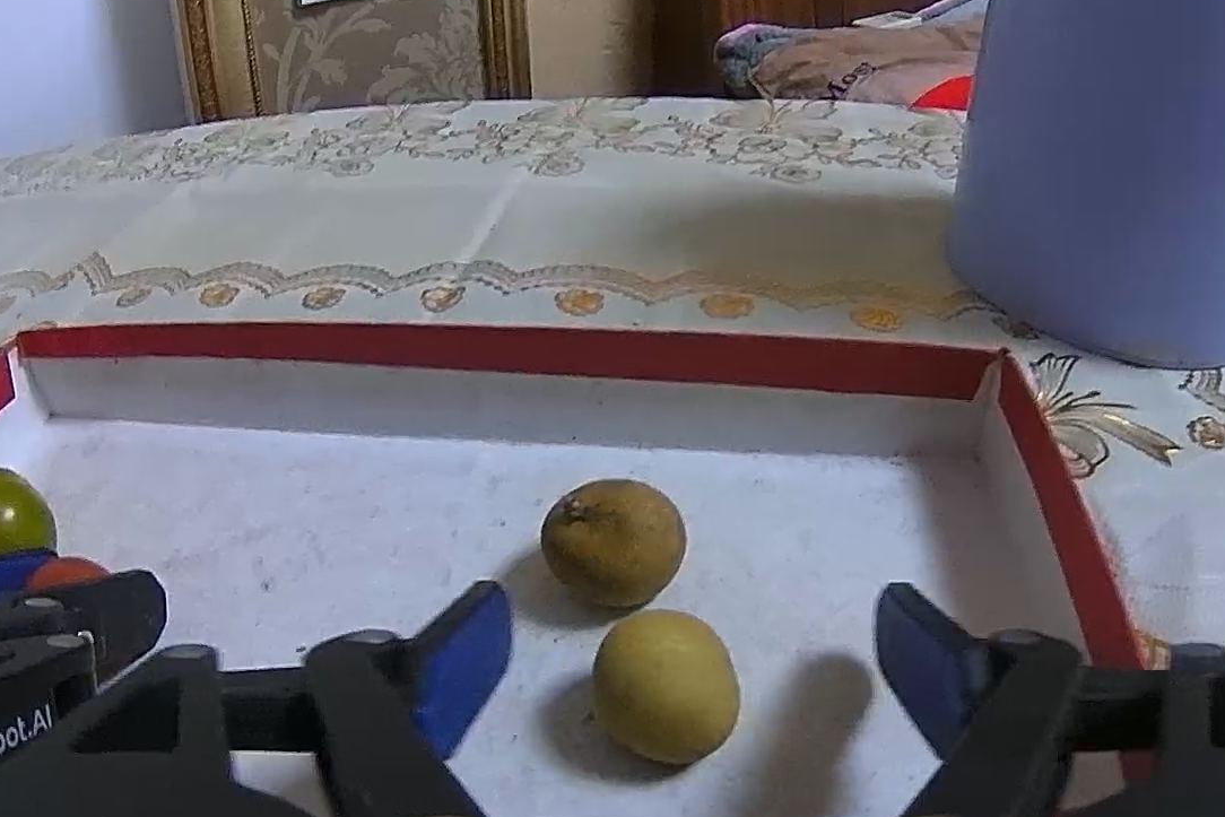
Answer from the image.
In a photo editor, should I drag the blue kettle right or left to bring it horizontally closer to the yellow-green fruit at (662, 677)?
left

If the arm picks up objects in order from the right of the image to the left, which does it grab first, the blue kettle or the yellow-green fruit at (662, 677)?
the blue kettle

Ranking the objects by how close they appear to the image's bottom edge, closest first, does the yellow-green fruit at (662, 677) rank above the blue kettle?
yes

